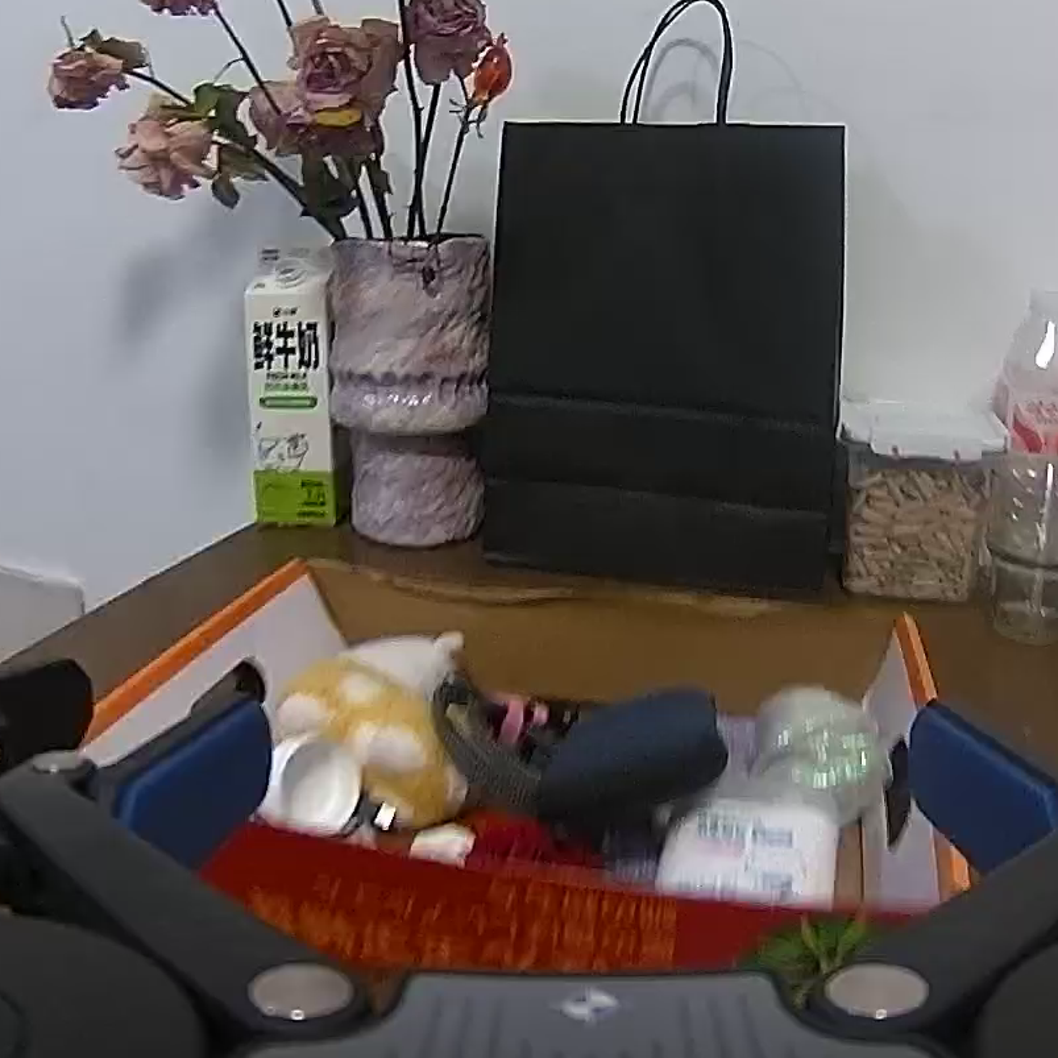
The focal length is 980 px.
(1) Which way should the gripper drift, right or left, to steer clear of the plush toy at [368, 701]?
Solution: right
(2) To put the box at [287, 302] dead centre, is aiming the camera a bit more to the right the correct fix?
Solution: no
